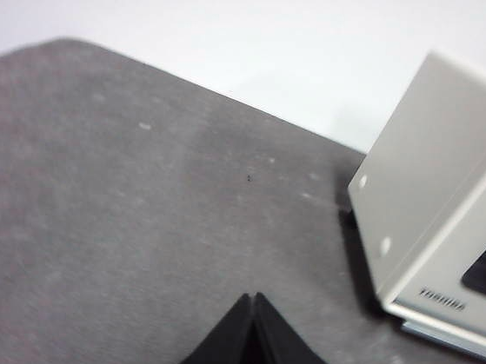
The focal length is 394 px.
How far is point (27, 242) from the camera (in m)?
0.269
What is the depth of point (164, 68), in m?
0.678
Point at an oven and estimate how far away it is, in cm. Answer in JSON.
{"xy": [442, 199], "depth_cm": 29.1}
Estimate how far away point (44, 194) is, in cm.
31.4
